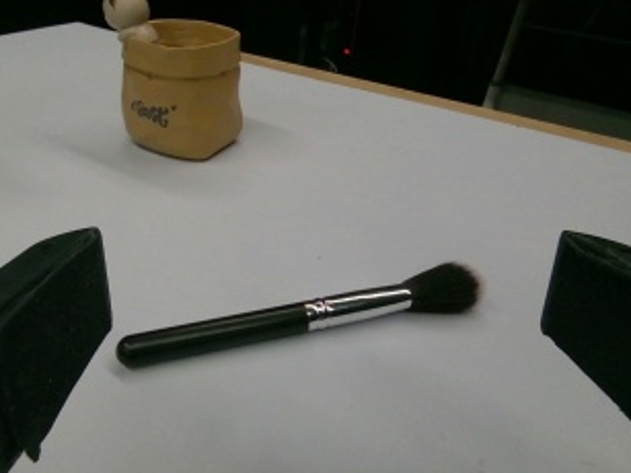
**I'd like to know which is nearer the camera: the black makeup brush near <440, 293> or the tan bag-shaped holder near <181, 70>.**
black makeup brush

